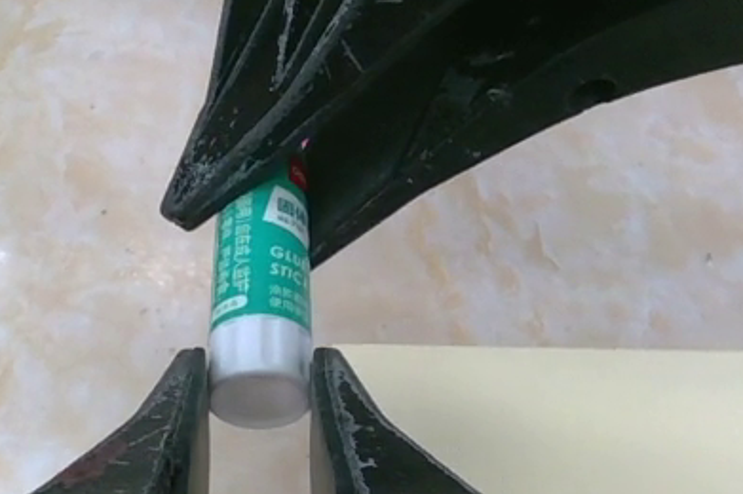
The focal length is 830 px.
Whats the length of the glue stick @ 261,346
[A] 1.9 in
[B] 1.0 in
[A] 1.9 in
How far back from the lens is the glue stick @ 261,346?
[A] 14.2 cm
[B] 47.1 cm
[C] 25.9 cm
[A] 14.2 cm
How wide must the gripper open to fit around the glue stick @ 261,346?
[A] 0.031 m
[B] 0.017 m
[B] 0.017 m
